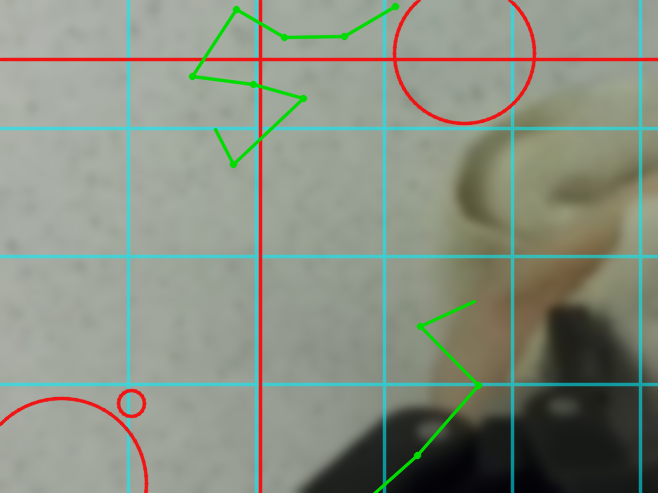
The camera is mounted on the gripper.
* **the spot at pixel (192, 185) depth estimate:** 8.4 inches
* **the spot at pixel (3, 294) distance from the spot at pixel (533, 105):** 5.5 inches
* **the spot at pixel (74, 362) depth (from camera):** 9.5 inches
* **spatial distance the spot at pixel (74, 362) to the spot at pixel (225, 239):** 2.2 inches
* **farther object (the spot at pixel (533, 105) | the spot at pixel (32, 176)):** the spot at pixel (32, 176)
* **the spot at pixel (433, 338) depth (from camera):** 8.1 inches
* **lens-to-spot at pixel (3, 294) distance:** 9.5 inches
